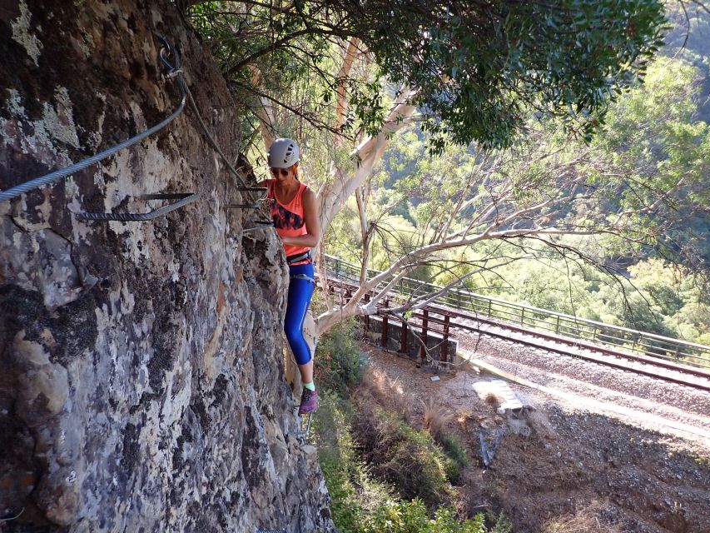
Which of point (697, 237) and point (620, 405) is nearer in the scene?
point (697, 237)

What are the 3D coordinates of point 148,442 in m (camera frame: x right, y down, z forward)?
(-0.89, 0.76, 2.10)

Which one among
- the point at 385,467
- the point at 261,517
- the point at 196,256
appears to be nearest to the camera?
the point at 196,256

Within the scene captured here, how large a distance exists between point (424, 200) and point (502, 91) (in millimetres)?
6168

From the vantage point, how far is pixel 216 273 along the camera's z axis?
303 centimetres

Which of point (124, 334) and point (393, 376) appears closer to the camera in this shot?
point (124, 334)

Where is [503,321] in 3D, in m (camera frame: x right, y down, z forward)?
(4.90, 1.82, 15.88)

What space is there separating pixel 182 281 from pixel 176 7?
67.4 inches

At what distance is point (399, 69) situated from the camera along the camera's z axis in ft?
11.2

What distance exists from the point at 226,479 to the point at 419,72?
2.85 meters

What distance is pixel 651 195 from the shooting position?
7.94 meters

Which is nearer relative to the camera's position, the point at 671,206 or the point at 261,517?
the point at 261,517

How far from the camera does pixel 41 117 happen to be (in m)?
1.71

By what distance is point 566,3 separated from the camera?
213 cm

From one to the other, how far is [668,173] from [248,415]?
7701mm

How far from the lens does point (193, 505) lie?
2448mm

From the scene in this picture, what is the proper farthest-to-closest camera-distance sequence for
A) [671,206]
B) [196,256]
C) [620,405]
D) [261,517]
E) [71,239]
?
[620,405], [671,206], [261,517], [196,256], [71,239]

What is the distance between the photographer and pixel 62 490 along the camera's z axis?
1.62 meters

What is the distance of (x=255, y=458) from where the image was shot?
3355 mm

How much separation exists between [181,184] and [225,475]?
5.55 feet

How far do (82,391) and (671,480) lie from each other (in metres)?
10.7

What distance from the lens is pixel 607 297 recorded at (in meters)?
23.2

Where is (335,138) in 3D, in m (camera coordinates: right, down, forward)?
(-0.29, -1.87, 7.07)
